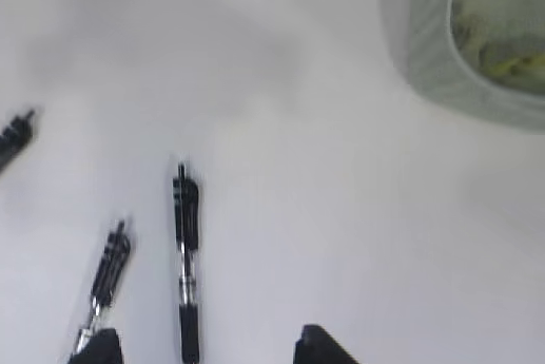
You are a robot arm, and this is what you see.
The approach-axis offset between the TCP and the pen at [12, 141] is 22.2 centimetres.
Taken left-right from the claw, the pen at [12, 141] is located 11.6 centimetres left.
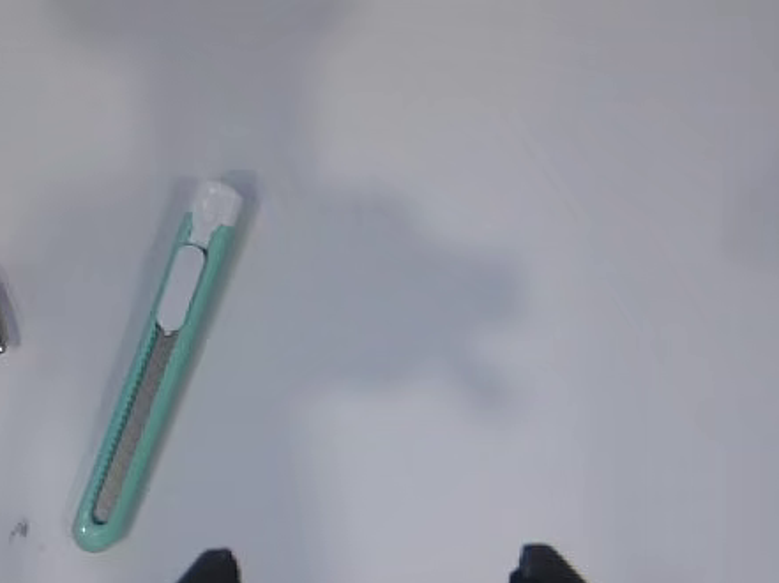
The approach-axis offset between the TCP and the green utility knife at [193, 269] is 17.3 centimetres.
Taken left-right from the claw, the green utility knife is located 5.4 centimetres left.
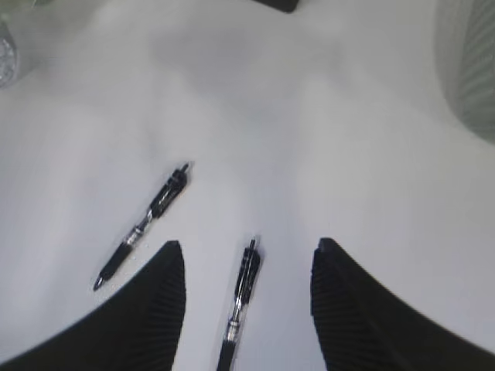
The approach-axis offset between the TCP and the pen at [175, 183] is 20.9 centimetres.
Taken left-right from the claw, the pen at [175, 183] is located 5.9 centimetres left.
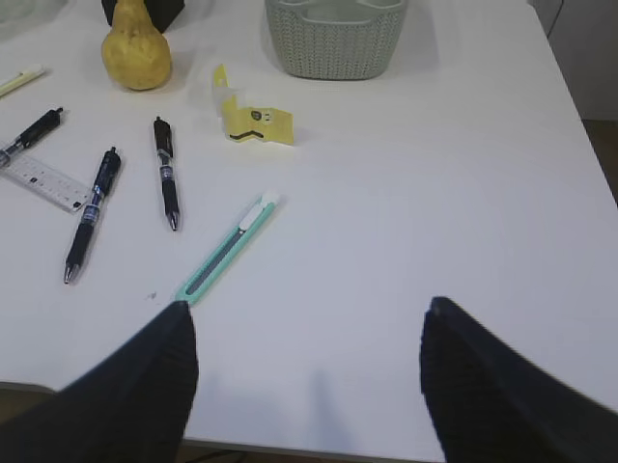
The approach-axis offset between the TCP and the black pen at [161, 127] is 36.9 centimetres.
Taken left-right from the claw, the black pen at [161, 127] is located 13.7 centimetres left.
